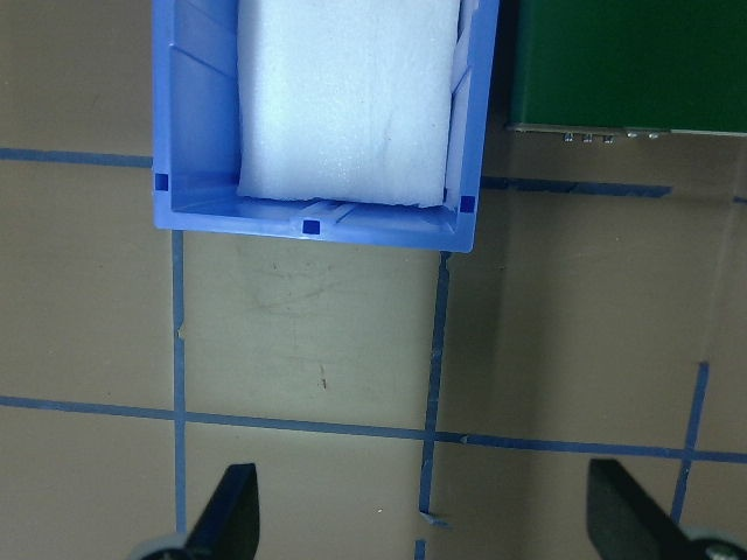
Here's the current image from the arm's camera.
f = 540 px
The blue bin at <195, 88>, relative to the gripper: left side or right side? From what I can see, left.
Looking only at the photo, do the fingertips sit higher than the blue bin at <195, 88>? No.
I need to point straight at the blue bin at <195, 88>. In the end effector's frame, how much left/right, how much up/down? Move 5.3 in to the left and 6.4 in up.
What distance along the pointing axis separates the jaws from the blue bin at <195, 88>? Around 8.5 in to go.
